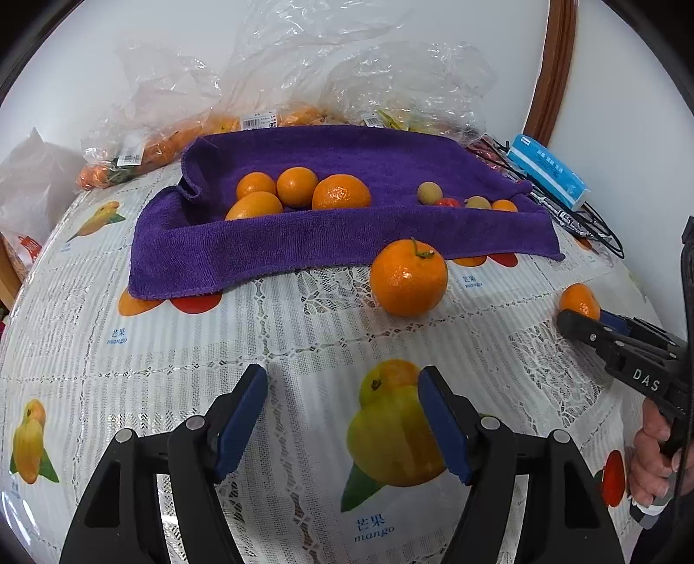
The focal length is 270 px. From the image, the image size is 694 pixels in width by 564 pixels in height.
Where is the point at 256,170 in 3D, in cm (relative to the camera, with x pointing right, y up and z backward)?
(-9.1, 13.8, -24.8)

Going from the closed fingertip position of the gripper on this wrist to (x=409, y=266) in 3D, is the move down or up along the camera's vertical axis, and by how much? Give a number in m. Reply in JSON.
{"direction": "up", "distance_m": 0.052}

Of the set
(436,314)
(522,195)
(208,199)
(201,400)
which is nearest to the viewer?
(201,400)

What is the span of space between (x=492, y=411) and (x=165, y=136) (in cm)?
40.2

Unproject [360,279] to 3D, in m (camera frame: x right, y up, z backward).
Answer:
(0.011, 0.014, -0.168)

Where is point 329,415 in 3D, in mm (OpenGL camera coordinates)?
(-6, -51, -113)

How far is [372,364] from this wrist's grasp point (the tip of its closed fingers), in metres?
0.02

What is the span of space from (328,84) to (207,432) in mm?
395

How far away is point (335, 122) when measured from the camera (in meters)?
0.31

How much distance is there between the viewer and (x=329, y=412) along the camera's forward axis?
11.3cm

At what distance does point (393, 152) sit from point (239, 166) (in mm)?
194

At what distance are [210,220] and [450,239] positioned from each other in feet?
0.60

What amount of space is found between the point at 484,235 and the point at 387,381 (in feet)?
0.46

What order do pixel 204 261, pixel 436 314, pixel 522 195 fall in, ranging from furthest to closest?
pixel 522 195
pixel 436 314
pixel 204 261

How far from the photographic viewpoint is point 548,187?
1.034 ft

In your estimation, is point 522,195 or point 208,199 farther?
point 522,195

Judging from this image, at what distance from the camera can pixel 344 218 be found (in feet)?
0.49

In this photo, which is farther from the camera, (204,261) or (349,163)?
(349,163)

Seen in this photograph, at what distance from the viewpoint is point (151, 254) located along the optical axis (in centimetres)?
12.8

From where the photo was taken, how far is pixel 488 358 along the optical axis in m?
0.14

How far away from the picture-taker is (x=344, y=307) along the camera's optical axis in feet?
0.50

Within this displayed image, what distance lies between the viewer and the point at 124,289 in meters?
0.14

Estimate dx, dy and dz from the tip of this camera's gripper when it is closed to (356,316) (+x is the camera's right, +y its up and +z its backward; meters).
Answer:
(0.008, 0.026, -0.019)

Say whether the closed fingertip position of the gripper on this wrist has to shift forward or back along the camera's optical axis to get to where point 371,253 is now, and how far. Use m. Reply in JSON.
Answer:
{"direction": "forward", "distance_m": 0.035}

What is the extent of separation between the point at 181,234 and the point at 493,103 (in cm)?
68.8

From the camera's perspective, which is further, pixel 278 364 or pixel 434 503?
pixel 278 364

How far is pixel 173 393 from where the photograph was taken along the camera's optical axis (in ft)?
0.35
